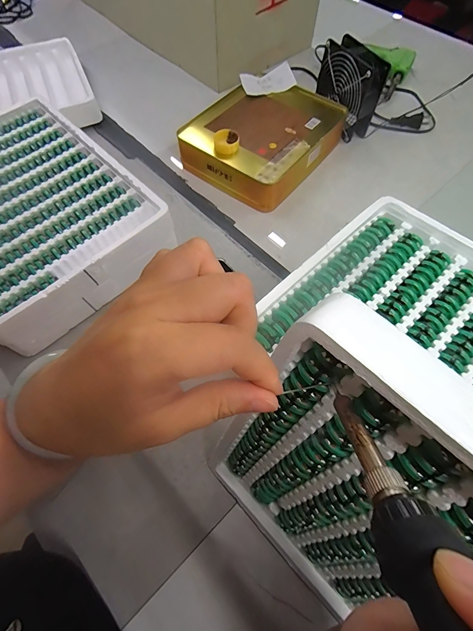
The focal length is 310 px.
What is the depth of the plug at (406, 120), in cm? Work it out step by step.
Opposite edges: (388, 122), (425, 117)
True size ≈ 7.1 cm
Size in pixels = sqrt((425 - 388)^2 + (122 - 117)^2) = 37 px
Distance = focal length * true size / size in pixels = 310 * 7.1 / 37 = 59.5 cm
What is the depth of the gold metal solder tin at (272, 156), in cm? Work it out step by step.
Opposite edges: (306, 89), (213, 187)
True size ≈ 23.7 cm
Size in pixels = sqrt((306 - 213)^2 + (187 - 89)^2) = 135 px
Distance = focal length * true size / size in pixels = 310 * 23.7 / 135 = 54.4 cm
